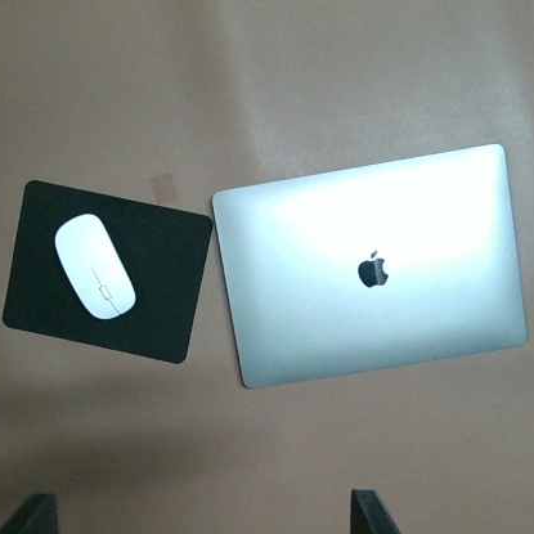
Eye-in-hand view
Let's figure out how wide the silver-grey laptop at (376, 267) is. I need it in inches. 8.3 inches
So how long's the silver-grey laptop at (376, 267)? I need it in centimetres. 30.2 centimetres
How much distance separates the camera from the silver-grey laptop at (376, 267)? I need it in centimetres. 52.1 centimetres
